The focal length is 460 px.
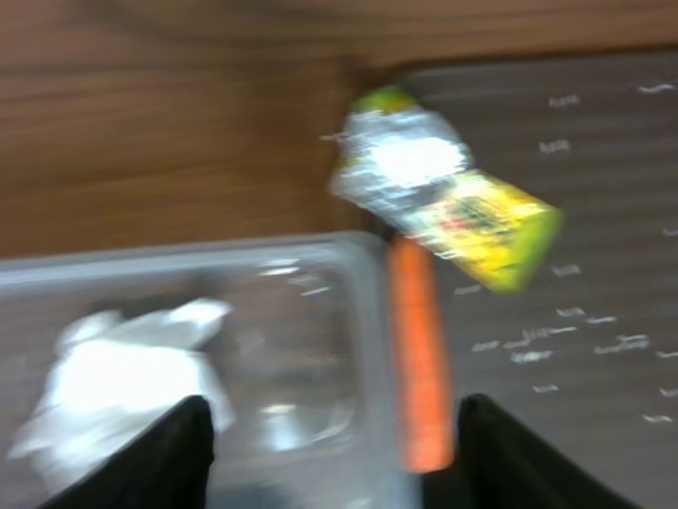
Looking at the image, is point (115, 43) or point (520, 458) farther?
point (115, 43)

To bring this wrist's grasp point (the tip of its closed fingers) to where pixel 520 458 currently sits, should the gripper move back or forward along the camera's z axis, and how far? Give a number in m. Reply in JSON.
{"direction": "back", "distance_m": 0.029}

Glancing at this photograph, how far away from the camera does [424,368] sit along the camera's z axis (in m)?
0.259

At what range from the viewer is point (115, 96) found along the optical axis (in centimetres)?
28.4

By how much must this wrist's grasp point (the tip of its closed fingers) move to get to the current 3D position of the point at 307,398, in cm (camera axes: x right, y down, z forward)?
(-1.8, 5.3, 18.3)

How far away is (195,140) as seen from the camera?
285 mm

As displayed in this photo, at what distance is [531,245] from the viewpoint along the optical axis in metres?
0.287

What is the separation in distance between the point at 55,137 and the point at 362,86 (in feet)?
0.636

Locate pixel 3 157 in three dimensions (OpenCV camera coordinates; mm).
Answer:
(-207, -60, 279)

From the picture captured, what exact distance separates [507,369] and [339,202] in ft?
0.481

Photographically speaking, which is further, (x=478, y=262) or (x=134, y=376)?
(x=478, y=262)

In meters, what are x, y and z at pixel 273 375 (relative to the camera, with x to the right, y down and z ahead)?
(-0.040, 0.073, 0.278)

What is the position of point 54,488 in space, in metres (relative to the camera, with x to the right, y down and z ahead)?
(-0.169, 0.139, 0.268)

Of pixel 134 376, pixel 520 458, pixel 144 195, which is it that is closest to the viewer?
pixel 520 458

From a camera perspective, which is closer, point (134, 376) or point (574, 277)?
point (134, 376)

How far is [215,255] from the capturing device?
11.05 inches

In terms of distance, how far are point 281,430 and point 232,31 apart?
0.250 metres

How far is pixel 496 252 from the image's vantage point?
0.283m

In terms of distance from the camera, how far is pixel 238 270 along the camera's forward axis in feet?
0.920

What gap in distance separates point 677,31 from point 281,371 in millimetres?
339

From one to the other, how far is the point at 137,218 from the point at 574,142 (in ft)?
0.915

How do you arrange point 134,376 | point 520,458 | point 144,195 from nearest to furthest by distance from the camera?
point 520,458, point 134,376, point 144,195

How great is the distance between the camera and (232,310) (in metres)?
0.279

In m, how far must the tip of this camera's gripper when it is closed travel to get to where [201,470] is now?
0.027

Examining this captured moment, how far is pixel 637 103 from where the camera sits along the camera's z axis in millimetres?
295

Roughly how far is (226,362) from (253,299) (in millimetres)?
42

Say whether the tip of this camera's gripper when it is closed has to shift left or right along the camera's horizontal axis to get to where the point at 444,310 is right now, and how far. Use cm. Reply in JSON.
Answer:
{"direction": "right", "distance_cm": 6.6}
